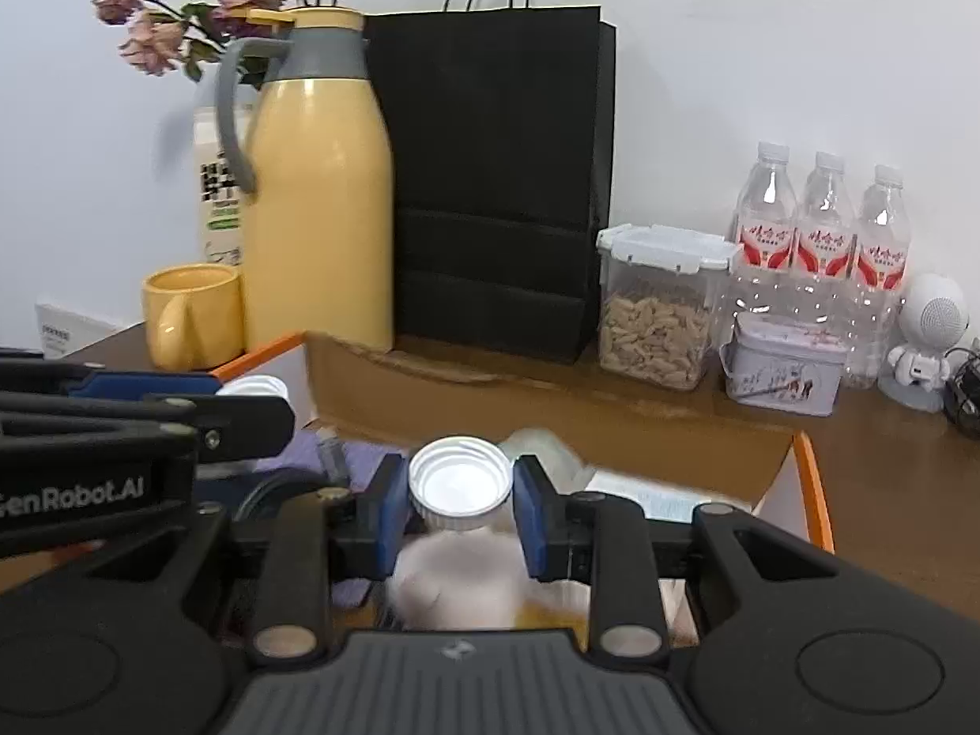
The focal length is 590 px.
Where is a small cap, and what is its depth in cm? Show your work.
Pixel: (461, 478)
Edges: (460, 436), (460, 529)
Size in the image = 529 - 436 = 93 px
Actual size ~ 2.3 cm
Depth = focal length * actual size / size in the image = 590 * 2.3 / 93 = 14.6 cm
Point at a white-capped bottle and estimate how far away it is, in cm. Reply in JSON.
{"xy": [825, 218], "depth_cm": 48.7}
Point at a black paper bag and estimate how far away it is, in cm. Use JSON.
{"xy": [496, 103], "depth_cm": 50.6}
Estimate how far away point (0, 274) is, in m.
1.168
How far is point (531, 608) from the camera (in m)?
0.197
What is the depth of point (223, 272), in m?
0.538
